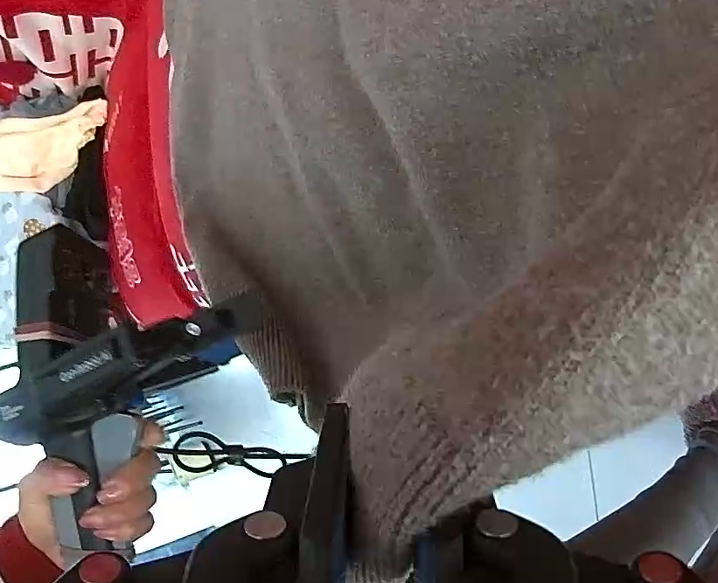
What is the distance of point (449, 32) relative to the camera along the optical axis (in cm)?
12.5

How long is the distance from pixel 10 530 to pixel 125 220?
63.8 cm

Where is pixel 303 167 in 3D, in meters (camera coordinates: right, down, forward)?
(-0.021, -0.047, 0.200)

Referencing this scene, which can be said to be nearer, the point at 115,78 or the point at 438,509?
the point at 438,509

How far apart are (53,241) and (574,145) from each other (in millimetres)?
255

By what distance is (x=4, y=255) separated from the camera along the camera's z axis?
3.249ft

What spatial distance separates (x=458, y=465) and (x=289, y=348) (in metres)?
0.156

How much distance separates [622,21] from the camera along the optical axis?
0.085m

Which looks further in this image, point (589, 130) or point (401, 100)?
point (401, 100)

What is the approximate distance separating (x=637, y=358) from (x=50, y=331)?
0.840ft

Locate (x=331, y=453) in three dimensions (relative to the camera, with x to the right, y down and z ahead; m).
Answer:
(-0.005, 0.031, 0.099)

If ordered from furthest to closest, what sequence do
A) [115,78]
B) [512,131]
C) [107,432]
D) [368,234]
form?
[115,78] → [107,432] → [368,234] → [512,131]

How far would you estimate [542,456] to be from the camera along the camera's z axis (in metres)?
0.084

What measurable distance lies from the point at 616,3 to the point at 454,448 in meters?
0.089

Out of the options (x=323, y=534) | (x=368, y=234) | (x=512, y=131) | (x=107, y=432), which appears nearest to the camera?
(x=323, y=534)

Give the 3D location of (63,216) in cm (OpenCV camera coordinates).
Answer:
(-63.9, -15.9, 103.0)

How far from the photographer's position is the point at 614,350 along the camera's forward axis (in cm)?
7.7

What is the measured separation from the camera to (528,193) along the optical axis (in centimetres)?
11.9

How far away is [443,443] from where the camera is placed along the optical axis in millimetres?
90

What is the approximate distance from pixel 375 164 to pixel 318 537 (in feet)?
0.390

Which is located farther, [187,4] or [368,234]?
[187,4]

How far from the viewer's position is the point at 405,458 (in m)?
0.093

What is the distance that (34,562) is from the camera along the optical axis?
0.823 ft
